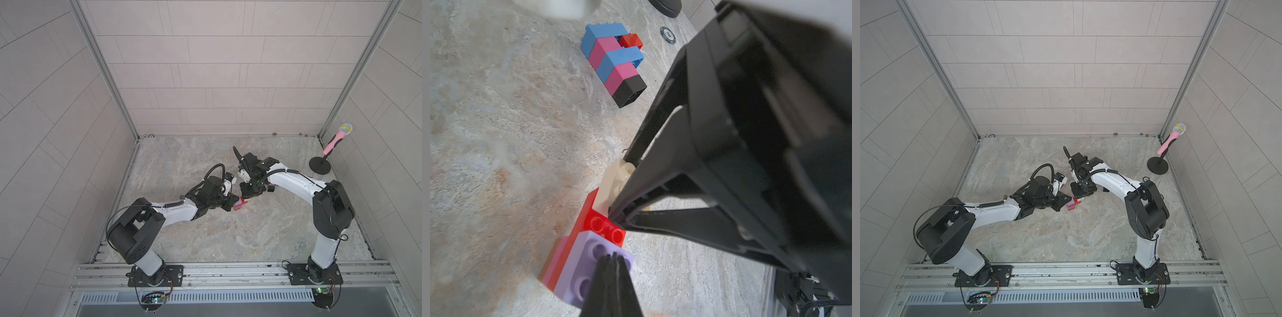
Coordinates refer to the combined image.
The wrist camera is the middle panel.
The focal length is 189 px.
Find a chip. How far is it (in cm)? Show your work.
Position in the image: (667, 35)
Endpoints: (661, 27), (674, 43)
Apparent size = √((674 - 661)² + (43 - 27)²) = 21 px
True size ≈ 4.3 cm
Distance from the camera = focal length × true size / apparent size = 189 × 4.3 / 21 = 38.7 cm
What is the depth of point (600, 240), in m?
0.104
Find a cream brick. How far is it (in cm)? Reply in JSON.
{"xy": [613, 180], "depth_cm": 12.2}
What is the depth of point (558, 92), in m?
0.225
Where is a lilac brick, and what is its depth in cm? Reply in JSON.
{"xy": [581, 259], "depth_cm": 10.0}
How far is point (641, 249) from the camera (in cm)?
20.4
